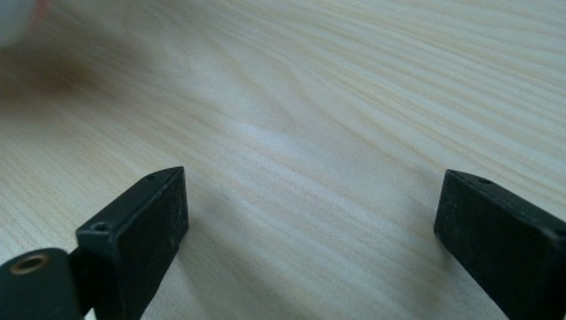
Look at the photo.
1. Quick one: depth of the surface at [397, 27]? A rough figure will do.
15 cm.
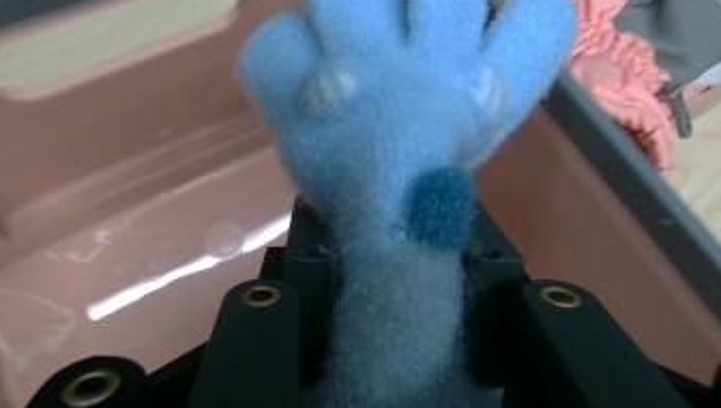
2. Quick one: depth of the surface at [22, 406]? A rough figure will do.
16 cm.
